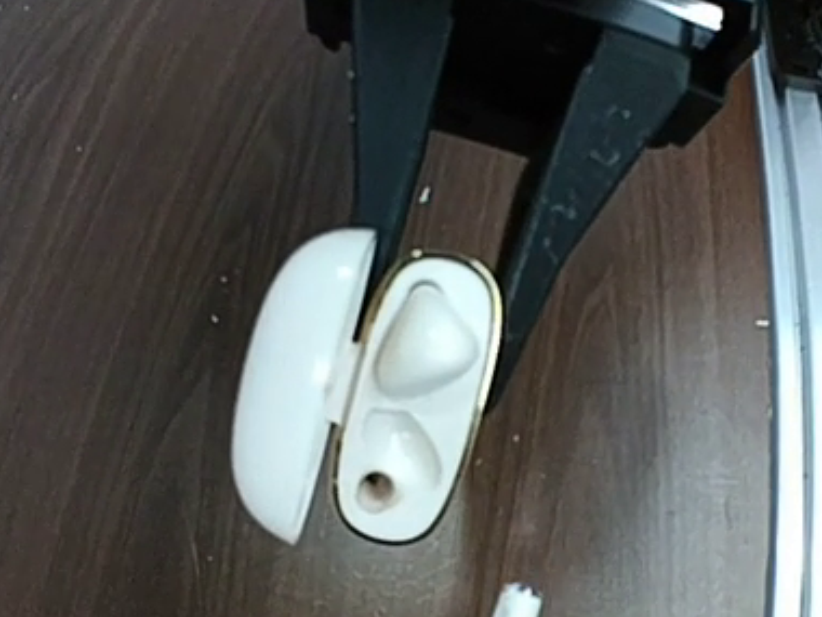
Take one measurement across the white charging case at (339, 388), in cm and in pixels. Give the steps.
Actual size ≈ 4.0 cm
Opposite edges: (244, 365), (479, 423)
Size in the image = √((479 − 244)² + (423 − 365)²) = 242 px
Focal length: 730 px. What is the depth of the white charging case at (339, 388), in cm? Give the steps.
Distance = focal length × actual size / size in the image = 730 × 4.0 / 242 = 12.1 cm
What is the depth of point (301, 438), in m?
0.108
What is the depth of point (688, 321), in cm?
34.7
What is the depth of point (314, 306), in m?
0.111
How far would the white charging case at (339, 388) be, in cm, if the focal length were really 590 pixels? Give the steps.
Distance = focal length × actual size / size in the image = 590 × 4.0 / 242 = 9.8 cm
